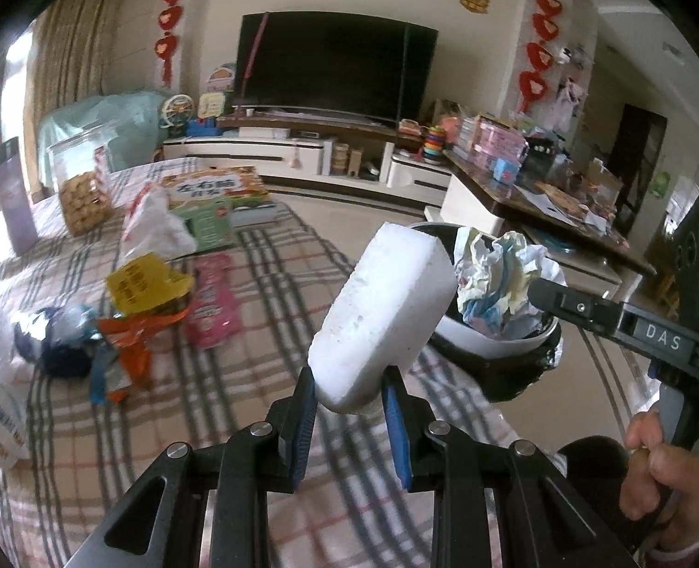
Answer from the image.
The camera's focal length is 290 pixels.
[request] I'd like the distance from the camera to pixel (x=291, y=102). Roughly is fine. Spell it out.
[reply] One hundred fifty-two centimetres
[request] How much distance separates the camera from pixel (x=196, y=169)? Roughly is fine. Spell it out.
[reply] Fifty-one centimetres
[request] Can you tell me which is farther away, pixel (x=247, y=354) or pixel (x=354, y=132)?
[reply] Pixel (x=354, y=132)
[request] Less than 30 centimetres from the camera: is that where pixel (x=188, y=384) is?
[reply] Yes
